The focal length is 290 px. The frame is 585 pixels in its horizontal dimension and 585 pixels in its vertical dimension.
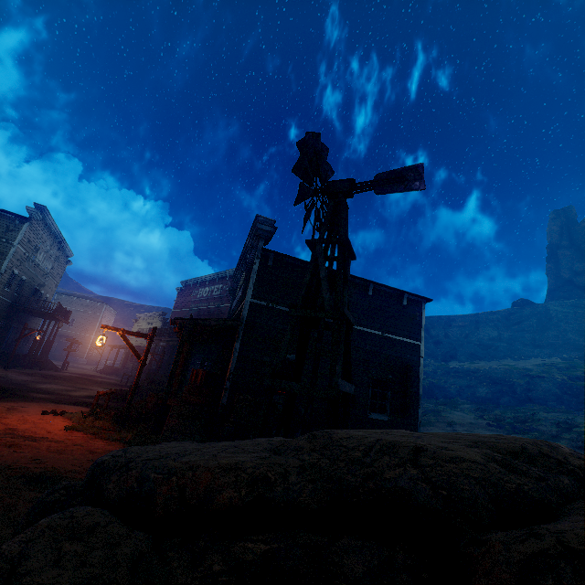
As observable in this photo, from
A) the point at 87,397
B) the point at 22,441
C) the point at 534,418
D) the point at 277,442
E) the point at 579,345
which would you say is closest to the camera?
the point at 277,442

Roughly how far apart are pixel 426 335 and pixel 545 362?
23558 millimetres

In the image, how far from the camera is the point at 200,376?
11023mm

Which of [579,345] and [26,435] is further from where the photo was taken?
[579,345]

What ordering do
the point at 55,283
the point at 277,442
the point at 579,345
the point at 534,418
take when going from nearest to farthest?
1. the point at 277,442
2. the point at 534,418
3. the point at 55,283
4. the point at 579,345

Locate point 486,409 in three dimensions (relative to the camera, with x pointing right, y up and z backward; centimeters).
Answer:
(2453, -1472, -3694)

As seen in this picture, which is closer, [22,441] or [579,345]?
[22,441]

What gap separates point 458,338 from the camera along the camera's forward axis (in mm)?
64875

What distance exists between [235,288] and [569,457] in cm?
1907

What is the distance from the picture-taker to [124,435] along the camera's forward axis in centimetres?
826

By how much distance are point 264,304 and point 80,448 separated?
6.65m

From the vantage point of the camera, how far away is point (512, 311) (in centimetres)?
6662

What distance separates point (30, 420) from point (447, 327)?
7489cm

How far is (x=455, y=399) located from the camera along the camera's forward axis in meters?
39.5

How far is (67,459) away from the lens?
6.01m

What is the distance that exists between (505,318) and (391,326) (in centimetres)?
6824

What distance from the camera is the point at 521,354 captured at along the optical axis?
55.3 meters

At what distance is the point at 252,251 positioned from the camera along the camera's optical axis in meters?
13.9

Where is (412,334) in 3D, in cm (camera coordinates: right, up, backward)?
(532, -184, -1295)

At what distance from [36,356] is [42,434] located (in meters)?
25.1

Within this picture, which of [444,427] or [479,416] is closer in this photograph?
[444,427]

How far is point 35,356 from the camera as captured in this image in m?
26.2

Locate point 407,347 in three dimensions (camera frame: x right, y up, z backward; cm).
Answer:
(497, -240, -1268)
